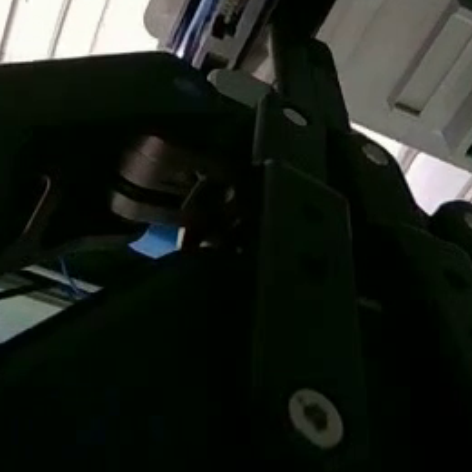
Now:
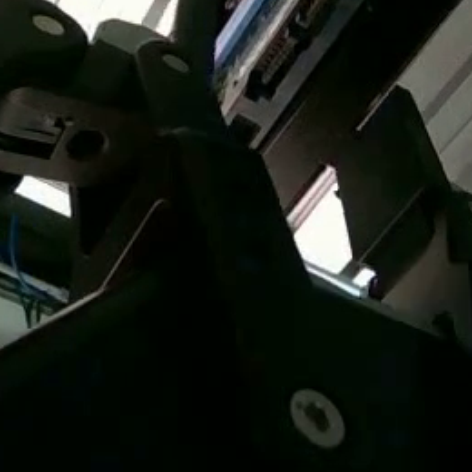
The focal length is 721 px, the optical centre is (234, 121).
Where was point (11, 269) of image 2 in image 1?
[64, 277]
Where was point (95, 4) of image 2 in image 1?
out of view
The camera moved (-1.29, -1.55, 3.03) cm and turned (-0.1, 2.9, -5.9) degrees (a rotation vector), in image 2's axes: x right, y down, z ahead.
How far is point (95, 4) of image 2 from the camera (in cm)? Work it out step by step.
Same point in image 1: out of view, so can't triangulate
Depth by eye: about 29.0 cm
